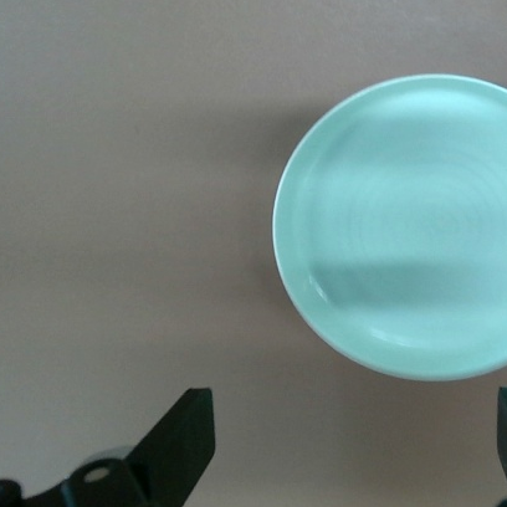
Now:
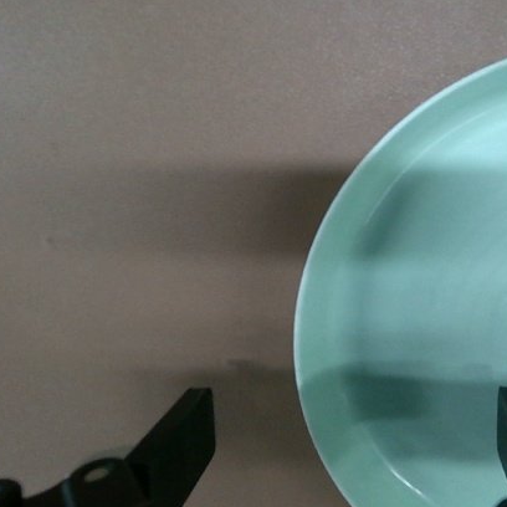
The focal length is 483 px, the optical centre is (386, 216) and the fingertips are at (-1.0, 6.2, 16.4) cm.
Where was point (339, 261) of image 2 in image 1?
[305, 173]
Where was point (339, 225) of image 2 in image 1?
[309, 149]
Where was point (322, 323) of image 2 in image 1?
[290, 223]
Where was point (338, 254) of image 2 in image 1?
[305, 168]
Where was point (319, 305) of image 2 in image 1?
[289, 206]
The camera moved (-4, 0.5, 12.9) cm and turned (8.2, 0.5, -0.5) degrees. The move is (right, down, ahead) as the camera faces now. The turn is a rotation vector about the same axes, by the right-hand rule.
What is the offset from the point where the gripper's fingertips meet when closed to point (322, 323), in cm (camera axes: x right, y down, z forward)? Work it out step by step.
Match in image 1: (290, 223)
Lens distortion: small
Without the rotation = (290, 223) rotated by (-8.2, -0.5, 0.5) degrees = (284, 292)
Parallax in x = 284 − 322 = -38 px
Pixels from centre = 284 − 386 = -102 px
Depth = (focal length × move right − pixels from centre × move ahead) ÷ parallax = (483 × (-4) − (-102) × 12.9) ÷ (-38) = (-1932 − (-1315.8)) ÷ (-38) = -616.2 ÷ (-38) = 16.2 cm
Right of the camera = (x − centre x) × depth ÷ focal length = (322 − 386) × 16.2 ÷ 483 = -2.1 cm
Down from the camera = (y − centre y) × depth ÷ focal length = (323 − 216) × 16.2 ÷ 483 = 3.6 cm
Offset = (right, down, depth) − fingertips = (-2.1, 3.6, 16.2) − (-1.0, 6.2, 16.4) = (-1.1, -2.6, -0.2) cm
Between the fingers? no
